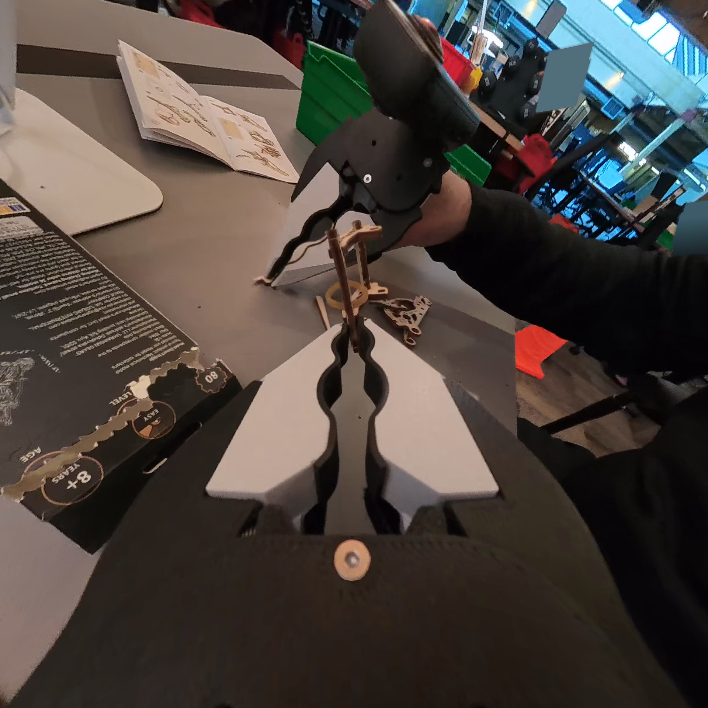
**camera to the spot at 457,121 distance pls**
around 17.3cm

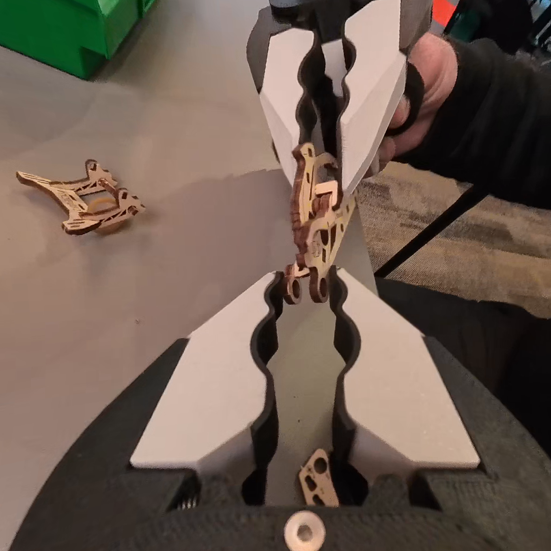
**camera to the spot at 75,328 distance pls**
around 17.1cm

